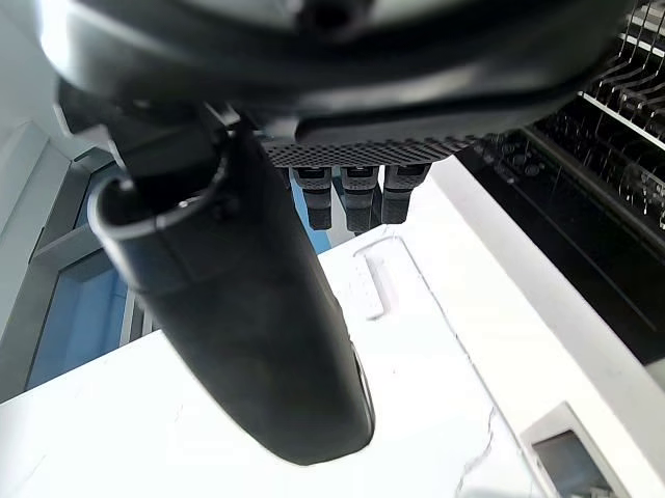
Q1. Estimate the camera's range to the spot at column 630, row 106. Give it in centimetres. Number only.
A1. 38.5

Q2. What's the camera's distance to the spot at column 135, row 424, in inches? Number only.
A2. 36.9

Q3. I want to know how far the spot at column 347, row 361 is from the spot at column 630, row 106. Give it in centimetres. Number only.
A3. 52.6

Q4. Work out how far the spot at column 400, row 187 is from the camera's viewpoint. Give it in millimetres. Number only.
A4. 140

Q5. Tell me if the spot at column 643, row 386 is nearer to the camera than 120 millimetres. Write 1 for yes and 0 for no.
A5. 0

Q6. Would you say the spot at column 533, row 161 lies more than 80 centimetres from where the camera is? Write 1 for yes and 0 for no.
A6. 0

